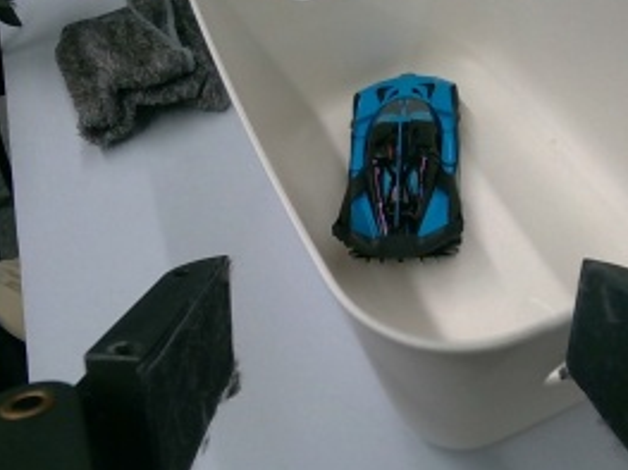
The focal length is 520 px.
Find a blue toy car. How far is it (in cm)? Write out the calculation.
Location: (402, 163)
Endpoints: (349, 167), (457, 167)
Span in pixels = 457 − 349 = 108 px
True span ≈ 6.1 cm
Depth = focal length × true span / span in pixels = 520 × 6.1 / 108 = 29.4 cm
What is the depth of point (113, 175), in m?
0.380
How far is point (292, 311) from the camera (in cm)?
29.4
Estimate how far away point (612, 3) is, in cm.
26.8
